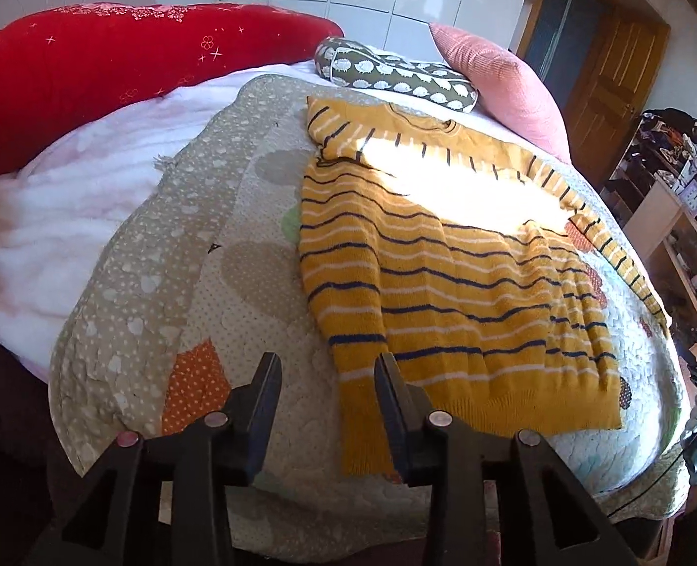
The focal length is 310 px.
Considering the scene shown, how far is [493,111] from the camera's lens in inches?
25.77

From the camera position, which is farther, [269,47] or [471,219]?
[269,47]

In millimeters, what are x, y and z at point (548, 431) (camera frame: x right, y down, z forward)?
(162, 117, 183)

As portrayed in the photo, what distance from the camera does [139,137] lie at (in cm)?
33.5

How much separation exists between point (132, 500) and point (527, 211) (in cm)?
47.4

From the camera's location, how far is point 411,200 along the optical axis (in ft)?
1.08

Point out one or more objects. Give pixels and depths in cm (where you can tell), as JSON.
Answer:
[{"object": "pink pillow", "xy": [503, 82], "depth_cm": 49.0}, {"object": "quilted bedspread", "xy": [211, 305], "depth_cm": 19.5}, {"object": "red bolster", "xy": [108, 77], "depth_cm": 30.5}, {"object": "white blanket", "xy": [48, 226]}, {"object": "yellow sweater", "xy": [454, 265], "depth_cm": 27.0}, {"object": "green patterned cushion", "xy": [394, 77], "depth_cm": 58.3}]

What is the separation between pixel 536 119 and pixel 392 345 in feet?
2.35

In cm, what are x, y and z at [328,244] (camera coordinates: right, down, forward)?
(-1.6, -3.0, 23.8)

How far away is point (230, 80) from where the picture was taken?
0.50m

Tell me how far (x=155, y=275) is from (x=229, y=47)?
573 mm

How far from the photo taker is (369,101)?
1.696 ft

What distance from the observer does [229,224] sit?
0.848 ft

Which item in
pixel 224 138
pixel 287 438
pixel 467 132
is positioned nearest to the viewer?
pixel 287 438

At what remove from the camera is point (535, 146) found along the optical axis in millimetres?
672

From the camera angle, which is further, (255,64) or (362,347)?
(255,64)

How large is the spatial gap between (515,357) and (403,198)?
0.672 feet

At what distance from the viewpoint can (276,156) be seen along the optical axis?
13.66 inches
